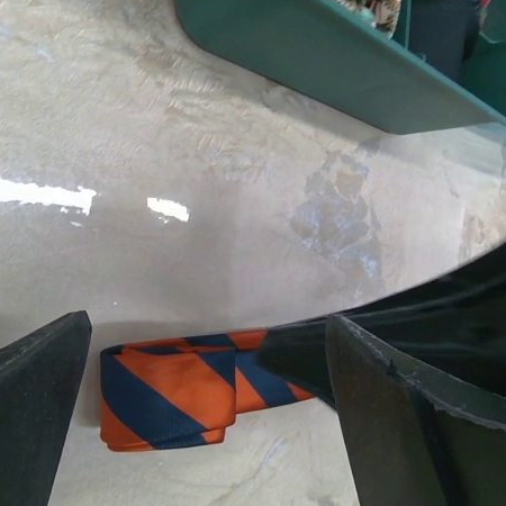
1. With respect to the green tray at (276, 27), is the orange-and-dark-blue diagonally striped fabric necktie on the right or the left as seen in the photo?
left
2. Which direction on screen, down or up, brings the green tray at (276, 27) to the orange-and-dark-blue diagonally striped fabric necktie?
down
